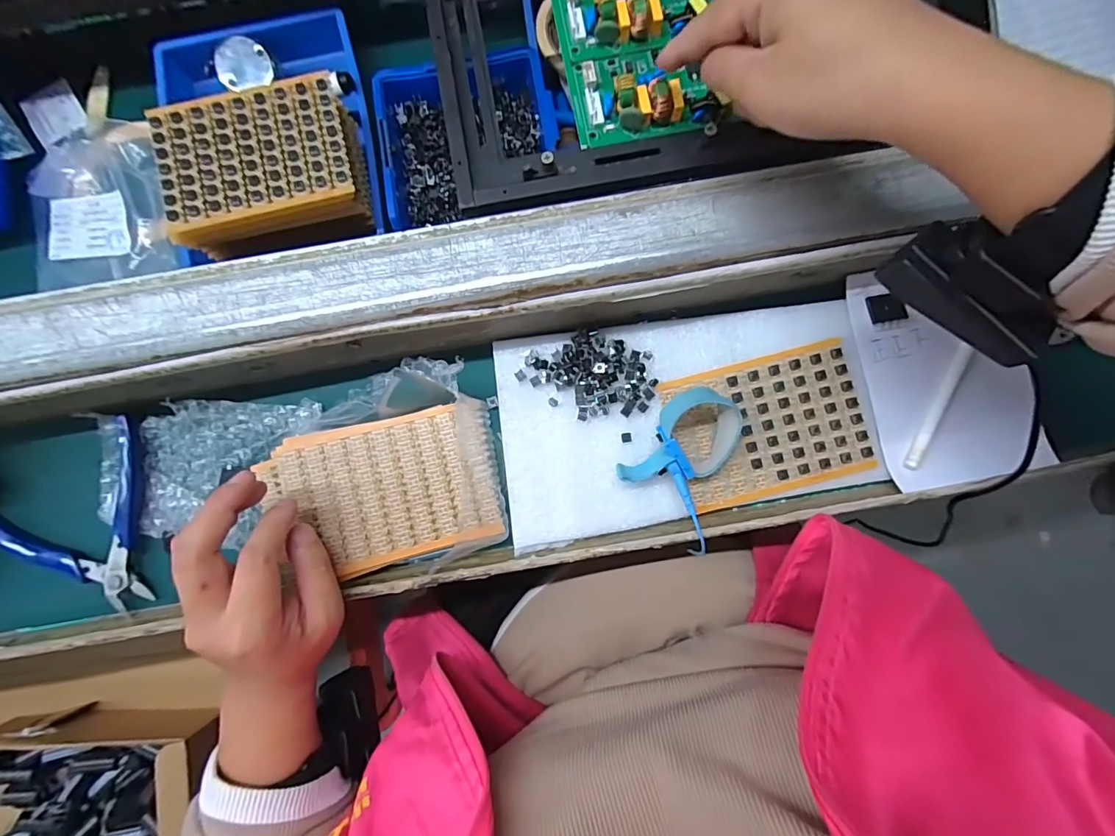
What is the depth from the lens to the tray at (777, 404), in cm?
31.4
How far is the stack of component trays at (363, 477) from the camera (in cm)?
31.1
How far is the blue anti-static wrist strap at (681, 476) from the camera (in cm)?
29.8
